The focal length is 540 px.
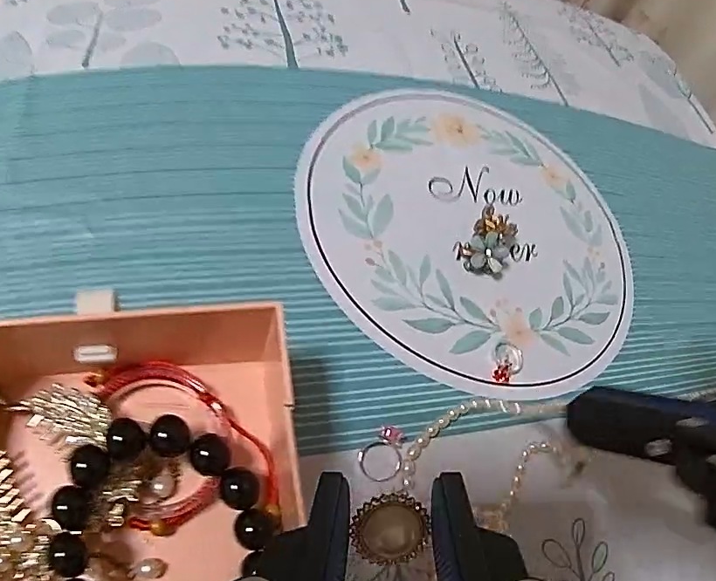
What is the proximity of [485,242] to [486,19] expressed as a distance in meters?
0.257

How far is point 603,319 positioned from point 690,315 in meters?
0.084

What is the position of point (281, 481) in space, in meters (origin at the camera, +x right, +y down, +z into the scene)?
(-0.027, 0.066, 0.178)

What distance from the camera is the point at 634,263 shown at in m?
0.310

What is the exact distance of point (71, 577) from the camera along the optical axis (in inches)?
5.31

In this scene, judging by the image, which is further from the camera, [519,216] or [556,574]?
[519,216]

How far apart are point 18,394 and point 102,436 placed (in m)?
0.048

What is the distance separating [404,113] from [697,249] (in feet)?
0.772

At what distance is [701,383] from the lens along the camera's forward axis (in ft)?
0.916

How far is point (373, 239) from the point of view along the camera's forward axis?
26.2cm

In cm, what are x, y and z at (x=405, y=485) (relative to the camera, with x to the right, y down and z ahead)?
(1.9, 7.8, 20.6)

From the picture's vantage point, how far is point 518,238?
0.948 ft

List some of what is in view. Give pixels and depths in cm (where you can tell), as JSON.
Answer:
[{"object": "counter", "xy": [79, 182], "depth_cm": 23.7}, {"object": "black bead bracelet", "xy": [157, 506]}, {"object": "pearl necklace", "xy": [450, 420]}, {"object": "round pearl pendant", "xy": [388, 532], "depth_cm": 12.1}, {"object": "flower brooch", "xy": [492, 249], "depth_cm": 26.9}, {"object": "pink jewelry box", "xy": [105, 461], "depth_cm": 15.5}]

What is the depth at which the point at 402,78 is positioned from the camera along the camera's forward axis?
33.4cm

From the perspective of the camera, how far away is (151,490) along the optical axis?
0.173 meters

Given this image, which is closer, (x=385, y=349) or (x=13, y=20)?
(x=385, y=349)

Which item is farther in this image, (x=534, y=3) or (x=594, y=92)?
(x=534, y=3)

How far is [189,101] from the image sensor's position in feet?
0.917
